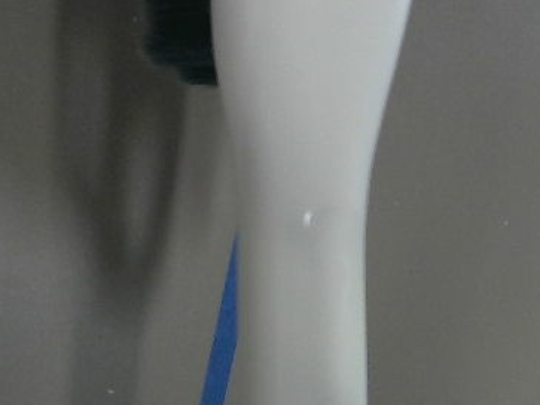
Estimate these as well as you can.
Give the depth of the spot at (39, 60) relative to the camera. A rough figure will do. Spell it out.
nineteen centimetres
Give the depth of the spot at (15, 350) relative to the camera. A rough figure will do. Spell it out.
twenty-one centimetres
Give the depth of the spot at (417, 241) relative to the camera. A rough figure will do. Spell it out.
twenty-eight centimetres
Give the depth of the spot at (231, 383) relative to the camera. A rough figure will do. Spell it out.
twenty-six centimetres
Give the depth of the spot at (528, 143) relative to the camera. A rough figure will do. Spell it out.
twenty-nine centimetres
